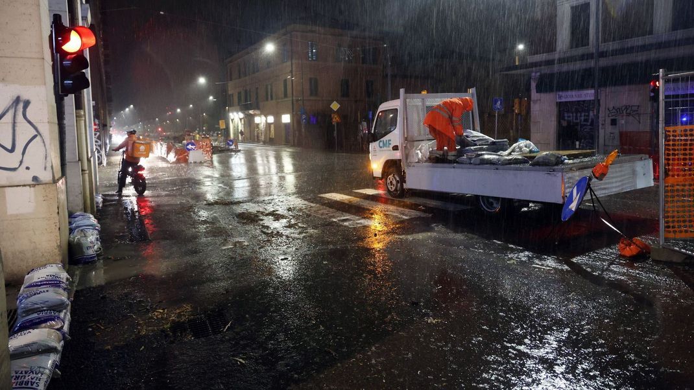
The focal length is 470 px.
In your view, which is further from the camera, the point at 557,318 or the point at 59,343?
the point at 557,318

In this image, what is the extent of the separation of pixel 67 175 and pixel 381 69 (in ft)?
151

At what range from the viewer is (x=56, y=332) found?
12.4 ft

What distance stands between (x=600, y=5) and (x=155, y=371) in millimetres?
25190

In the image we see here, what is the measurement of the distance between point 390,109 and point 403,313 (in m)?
7.61

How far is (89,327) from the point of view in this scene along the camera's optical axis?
177 inches

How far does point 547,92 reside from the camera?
2472 centimetres

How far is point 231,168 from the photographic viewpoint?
21453 millimetres

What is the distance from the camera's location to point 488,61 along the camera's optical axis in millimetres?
49906

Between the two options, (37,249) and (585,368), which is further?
(37,249)

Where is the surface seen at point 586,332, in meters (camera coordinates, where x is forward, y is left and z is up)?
(4.11, -2.10, -1.21)

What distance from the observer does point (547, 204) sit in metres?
9.91

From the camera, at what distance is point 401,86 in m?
49.5

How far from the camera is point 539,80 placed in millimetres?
24781

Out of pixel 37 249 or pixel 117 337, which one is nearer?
pixel 117 337

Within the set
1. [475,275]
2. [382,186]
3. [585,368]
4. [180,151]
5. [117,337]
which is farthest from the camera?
[180,151]

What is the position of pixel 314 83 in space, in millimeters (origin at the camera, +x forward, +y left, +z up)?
(49500, 3391, 11747)

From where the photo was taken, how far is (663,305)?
15.2 feet

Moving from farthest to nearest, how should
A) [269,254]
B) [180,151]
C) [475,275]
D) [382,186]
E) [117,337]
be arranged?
[180,151] > [382,186] > [269,254] > [475,275] > [117,337]

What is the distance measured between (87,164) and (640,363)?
1012cm

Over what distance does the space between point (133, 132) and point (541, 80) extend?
20213mm

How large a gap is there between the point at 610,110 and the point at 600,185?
17.9m

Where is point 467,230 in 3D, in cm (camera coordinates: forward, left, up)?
(812, -209, -61)
